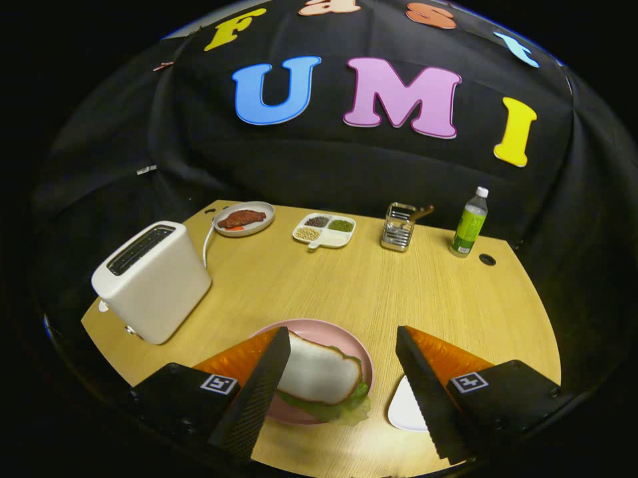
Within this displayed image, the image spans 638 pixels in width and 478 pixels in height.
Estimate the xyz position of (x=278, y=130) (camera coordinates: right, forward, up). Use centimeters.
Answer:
(-14.9, 64.2, 41.7)

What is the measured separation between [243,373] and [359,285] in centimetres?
35.4

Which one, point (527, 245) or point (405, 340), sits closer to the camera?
point (405, 340)

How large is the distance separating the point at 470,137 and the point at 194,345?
0.901 m

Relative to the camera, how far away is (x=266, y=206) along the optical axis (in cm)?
73.8

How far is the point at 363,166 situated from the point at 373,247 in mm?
311

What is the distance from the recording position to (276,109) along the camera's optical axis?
1.946 ft

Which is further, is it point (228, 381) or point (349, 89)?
point (349, 89)

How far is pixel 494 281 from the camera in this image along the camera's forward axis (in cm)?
38.3

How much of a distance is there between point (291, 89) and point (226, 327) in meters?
0.752

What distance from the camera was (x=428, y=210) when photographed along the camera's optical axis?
0.406 m

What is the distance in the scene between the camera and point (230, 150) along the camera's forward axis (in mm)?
732

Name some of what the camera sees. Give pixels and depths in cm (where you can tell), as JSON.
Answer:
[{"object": "wooden table", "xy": [341, 285], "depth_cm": 41.8}, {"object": "leafy greens", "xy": [341, 409]}, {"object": "bread slice", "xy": [319, 378]}]

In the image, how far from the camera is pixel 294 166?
71.2 cm

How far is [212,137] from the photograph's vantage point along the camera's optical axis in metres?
0.712

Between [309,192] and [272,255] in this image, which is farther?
[309,192]

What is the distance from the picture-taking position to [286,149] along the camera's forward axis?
26.69 inches

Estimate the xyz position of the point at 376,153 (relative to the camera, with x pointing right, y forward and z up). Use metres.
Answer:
(0.168, 0.607, 0.304)
